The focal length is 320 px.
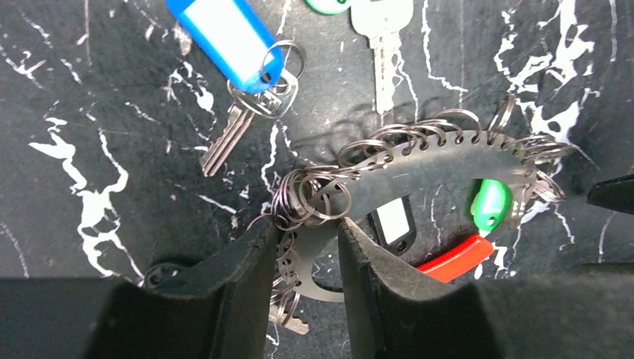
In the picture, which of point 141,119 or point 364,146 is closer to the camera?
point 141,119

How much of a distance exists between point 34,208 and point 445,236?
0.627ft

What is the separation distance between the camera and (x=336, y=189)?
0.472ft

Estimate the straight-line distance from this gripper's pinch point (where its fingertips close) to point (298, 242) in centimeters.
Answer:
1.2

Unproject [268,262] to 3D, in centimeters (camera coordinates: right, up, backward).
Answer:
(-1.6, -2.9, -11.8)

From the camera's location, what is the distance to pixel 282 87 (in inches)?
4.95

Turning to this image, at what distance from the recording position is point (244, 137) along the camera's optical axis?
0.131 metres

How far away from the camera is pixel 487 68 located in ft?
0.467

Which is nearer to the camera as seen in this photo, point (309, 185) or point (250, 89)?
point (250, 89)

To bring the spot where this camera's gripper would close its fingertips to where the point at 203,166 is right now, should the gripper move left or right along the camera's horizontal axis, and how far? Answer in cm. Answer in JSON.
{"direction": "left", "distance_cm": 4.2}

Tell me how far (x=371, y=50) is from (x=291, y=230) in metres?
0.084

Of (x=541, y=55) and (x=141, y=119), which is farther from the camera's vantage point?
(x=541, y=55)

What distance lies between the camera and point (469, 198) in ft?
0.558

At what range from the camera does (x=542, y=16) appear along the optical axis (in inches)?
5.43

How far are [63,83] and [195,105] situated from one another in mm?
44

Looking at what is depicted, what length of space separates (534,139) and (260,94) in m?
0.140

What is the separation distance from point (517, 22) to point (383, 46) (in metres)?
0.062

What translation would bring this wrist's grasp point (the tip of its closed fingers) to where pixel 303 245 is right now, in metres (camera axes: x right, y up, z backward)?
(-0.001, -0.012, -0.005)

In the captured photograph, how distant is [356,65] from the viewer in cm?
12.9

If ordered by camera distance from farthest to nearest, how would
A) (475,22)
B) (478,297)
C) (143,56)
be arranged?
1. (475,22)
2. (143,56)
3. (478,297)

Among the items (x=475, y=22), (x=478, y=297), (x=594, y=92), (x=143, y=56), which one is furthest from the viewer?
(x=594, y=92)

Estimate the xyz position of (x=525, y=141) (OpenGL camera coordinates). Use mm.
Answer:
(109, 21, -163)

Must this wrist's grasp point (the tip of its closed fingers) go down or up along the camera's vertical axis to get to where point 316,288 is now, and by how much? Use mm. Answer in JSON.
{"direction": "down", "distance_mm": 38}

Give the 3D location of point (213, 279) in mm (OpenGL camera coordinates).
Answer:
(-22, -22, -74)

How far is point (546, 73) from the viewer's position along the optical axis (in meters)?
0.150

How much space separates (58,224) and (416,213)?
160 millimetres

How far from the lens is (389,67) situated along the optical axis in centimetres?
13.2
